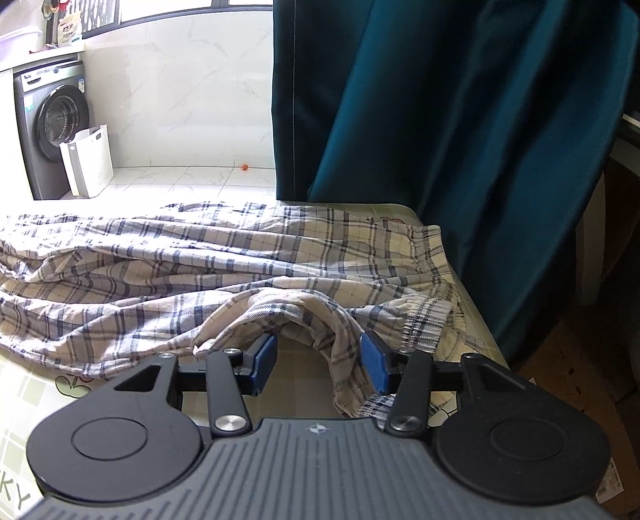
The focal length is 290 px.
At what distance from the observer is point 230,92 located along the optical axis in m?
1.52

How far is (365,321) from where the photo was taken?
193 millimetres

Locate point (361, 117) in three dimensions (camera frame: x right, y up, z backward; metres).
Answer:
(0.063, 0.191, -0.344)

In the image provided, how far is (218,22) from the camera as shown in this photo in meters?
1.24

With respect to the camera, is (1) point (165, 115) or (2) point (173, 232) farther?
(1) point (165, 115)

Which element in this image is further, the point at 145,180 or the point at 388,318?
the point at 145,180

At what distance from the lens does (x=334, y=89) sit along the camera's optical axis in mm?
362

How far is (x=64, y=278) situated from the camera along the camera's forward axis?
230 millimetres

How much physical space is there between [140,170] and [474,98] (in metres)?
2.00

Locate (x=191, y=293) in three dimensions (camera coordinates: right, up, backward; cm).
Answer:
(-9.0, -1.7, -21.9)

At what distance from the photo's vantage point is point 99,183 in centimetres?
146.2

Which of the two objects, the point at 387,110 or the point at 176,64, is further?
the point at 176,64

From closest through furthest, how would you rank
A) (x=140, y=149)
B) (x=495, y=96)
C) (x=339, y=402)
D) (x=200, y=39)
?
1. (x=339, y=402)
2. (x=495, y=96)
3. (x=200, y=39)
4. (x=140, y=149)

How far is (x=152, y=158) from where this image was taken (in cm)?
173.8

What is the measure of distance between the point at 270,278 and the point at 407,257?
0.14 metres

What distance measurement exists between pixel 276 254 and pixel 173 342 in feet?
0.46

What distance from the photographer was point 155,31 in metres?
1.22

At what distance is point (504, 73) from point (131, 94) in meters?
2.04

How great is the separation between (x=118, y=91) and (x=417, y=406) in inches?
86.63

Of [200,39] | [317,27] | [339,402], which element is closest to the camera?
[339,402]

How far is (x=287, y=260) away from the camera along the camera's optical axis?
0.29m

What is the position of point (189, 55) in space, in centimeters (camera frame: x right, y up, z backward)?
(-70.6, 126.1, -135.6)

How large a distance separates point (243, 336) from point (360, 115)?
306 millimetres
